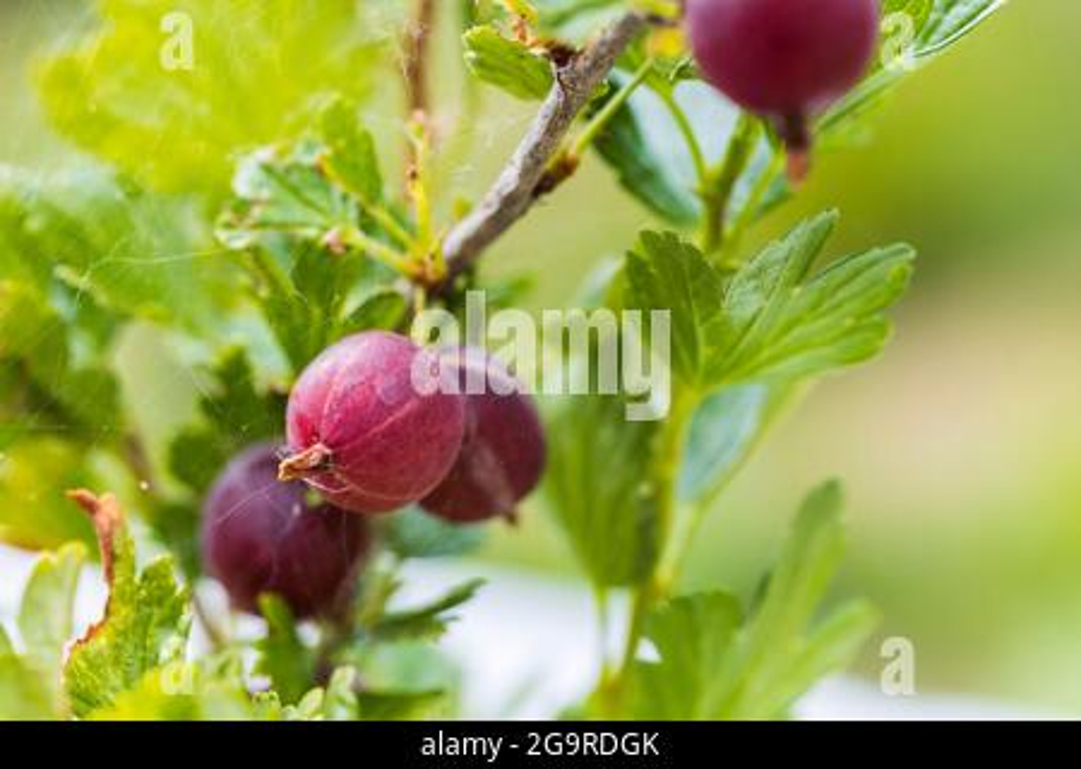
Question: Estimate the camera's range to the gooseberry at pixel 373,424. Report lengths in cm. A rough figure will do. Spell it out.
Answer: twenty-three centimetres

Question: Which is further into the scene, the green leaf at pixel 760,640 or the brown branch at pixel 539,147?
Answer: the green leaf

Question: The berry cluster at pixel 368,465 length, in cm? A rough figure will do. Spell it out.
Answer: four centimetres

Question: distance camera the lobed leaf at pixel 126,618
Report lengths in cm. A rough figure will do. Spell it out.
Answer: twenty-three centimetres

